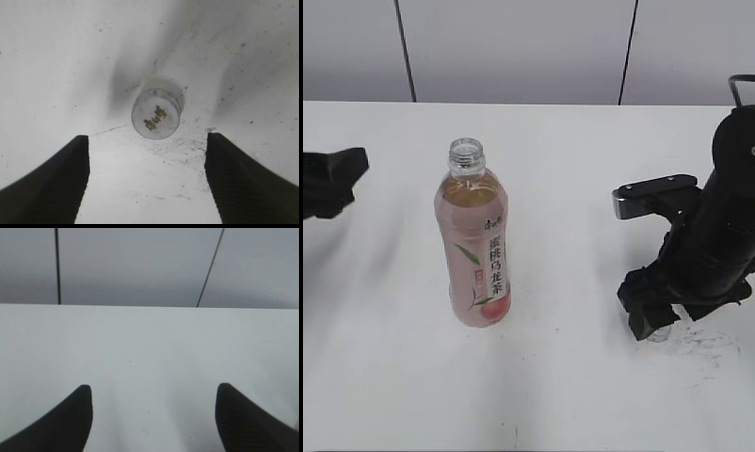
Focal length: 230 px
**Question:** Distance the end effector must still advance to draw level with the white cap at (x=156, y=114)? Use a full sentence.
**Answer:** The gripper's remaining advance to be level with the white cap at (x=156, y=114) is 2.4 cm.

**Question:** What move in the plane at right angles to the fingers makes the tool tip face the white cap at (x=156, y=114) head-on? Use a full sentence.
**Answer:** The alignment correction needed for the white cap at (x=156, y=114) in the end effector's frame is 0.6 cm right and 1.0 cm up.

